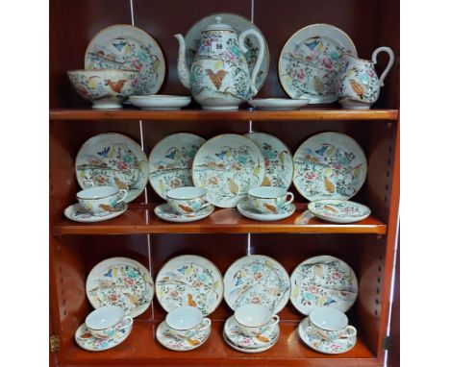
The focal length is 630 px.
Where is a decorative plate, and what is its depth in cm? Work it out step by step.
Pixel: (238, 30)
Endpoints: (190, 27), (269, 60)
Size in pixels = sqrt((269 - 190)^2 + (60 - 27)^2) = 86 px
Actual size ≈ 19.8 cm
Distance from the camera = focal length * actual size / size in pixels = 630 * 19.8 / 86 = 145.0 cm
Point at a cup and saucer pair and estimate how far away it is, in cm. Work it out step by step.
Pixel: (267, 204)
Endpoints: (237, 206), (294, 204)
Size in pixels = sqrt((294 - 237)^2 + (206 - 204)^2) = 57 px
Actual size ≈ 12.9 cm
Distance from the camera = focal length * actual size / size in pixels = 630 * 12.9 / 57 = 142.6 cm
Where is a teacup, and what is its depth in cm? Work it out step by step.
Pixel: (101, 199)
Endpoints: (78, 201), (126, 195)
Size in pixels = sqrt((126 - 78)^2 + (201 - 195)^2) = 48 px
Actual size ≈ 11.0 cm
Distance from the camera = focal length * actual size / size in pixels = 630 * 11.0 / 48 = 144.4 cm
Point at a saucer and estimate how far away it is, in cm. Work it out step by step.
Pixel: (92, 218)
Endpoints: (64, 214), (125, 210)
Size in pixels = sqrt((125 - 64)^2 + (214 - 210)^2) = 61 px
Actual size ≈ 14.0 cm
Distance from the camera = focal length * actual size / size in pixels = 630 * 14.0 / 61 = 144.6 cm
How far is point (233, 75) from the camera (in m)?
1.341
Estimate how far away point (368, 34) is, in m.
1.468
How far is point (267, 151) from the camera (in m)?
1.536
